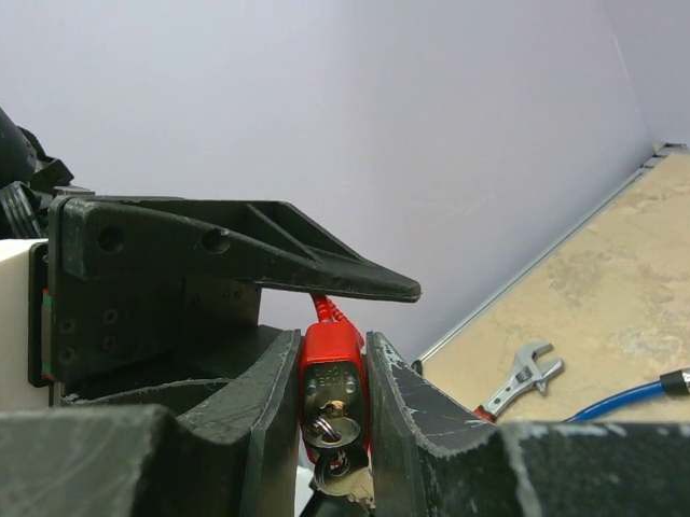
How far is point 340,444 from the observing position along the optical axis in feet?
0.390

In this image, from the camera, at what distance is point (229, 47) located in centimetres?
61.1

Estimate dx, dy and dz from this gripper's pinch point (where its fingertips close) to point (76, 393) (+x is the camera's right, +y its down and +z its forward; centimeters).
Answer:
(-8.5, 1.6, 0.2)

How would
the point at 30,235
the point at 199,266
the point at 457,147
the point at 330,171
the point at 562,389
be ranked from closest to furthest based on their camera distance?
the point at 199,266 < the point at 30,235 < the point at 562,389 < the point at 330,171 < the point at 457,147

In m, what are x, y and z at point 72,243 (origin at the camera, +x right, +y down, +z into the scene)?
(-0.080, -0.004, 0.136)

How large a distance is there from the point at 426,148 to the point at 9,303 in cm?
65.7

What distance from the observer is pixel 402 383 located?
97mm

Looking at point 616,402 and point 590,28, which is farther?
point 590,28

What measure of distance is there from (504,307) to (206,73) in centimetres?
55.4

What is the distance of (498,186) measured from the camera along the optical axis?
0.781 meters

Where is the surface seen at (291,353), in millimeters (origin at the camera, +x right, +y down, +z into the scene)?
(-13, 24, 117)

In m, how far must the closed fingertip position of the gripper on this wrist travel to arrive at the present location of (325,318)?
0.011

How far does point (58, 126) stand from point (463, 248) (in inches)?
24.23

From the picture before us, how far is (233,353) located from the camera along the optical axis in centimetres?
18.9

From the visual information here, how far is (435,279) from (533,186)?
231 mm

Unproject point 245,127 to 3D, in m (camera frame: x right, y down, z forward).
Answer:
(-0.137, -0.180, 0.643)

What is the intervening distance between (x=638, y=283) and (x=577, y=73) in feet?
1.200

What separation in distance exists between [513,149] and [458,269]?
0.714 ft

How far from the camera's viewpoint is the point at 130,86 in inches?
23.27

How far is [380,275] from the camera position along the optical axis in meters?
0.182

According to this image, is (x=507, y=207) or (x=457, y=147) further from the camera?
(x=507, y=207)

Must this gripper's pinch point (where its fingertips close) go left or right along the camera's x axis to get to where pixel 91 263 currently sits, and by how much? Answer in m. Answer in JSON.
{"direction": "left", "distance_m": 0.071}

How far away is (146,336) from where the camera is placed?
0.171m

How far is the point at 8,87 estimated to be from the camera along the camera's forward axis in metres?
0.554

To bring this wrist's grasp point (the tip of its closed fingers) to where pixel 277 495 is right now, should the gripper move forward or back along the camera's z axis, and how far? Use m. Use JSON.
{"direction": "back", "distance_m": 0.063}

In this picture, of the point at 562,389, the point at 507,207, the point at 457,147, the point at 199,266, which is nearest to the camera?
the point at 199,266

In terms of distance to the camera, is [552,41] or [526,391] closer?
[526,391]
